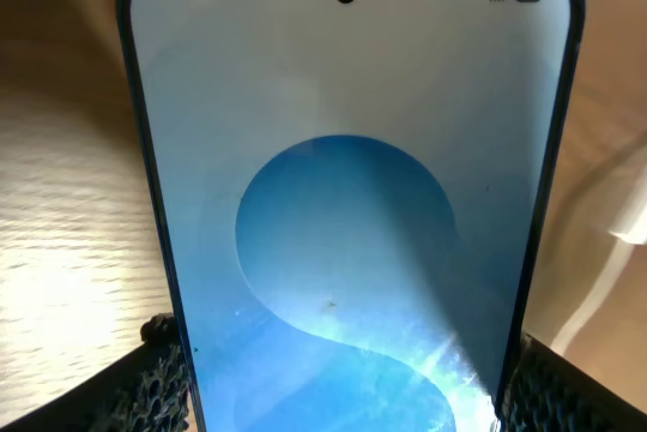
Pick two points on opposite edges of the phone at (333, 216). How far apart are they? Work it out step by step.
Physical size ≈ 7.3 cm
Opposite edges: (157, 216), (543, 216)
Apparent size = 543 − 157 = 386 px
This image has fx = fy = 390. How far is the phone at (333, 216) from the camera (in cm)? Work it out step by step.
Distance = focal length × physical size / apparent size = 390 × 7.3 / 386 = 7.4 cm
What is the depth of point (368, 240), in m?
0.076
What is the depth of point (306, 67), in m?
0.064
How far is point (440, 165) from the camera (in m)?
0.070
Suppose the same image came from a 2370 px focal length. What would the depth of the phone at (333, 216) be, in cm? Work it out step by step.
Distance = focal length × physical size / apparent size = 2370 × 7.3 / 386 = 44.8 cm
